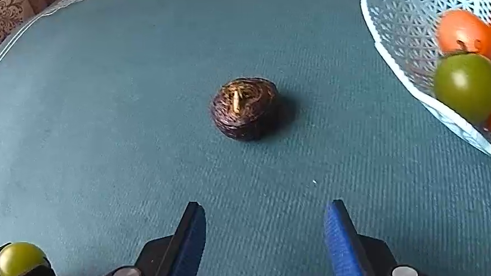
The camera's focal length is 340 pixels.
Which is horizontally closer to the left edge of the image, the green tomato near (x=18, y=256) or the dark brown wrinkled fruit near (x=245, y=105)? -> the green tomato
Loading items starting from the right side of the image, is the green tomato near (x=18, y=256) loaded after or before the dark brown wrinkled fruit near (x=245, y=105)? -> after
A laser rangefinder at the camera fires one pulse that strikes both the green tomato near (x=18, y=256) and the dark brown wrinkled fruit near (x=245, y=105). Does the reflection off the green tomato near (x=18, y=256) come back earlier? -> yes
